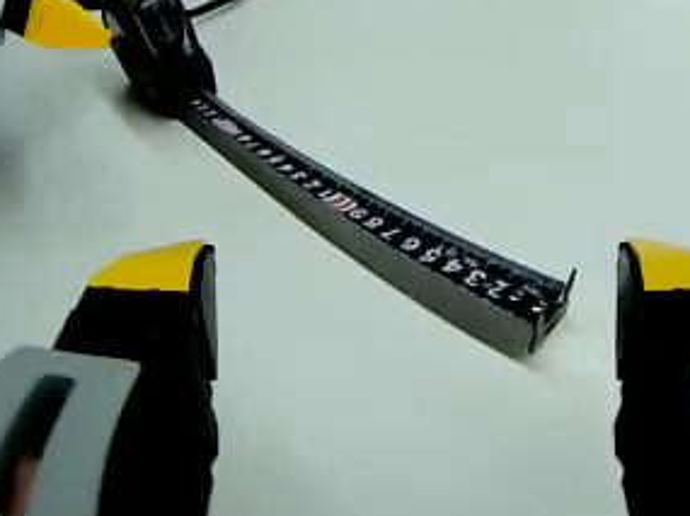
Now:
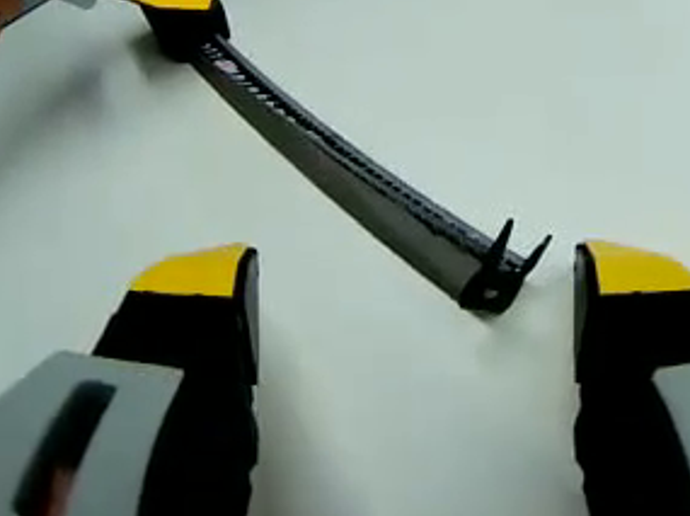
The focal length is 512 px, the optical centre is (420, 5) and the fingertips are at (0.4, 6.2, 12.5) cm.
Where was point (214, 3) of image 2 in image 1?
[201, 57]
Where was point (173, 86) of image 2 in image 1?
[163, 142]
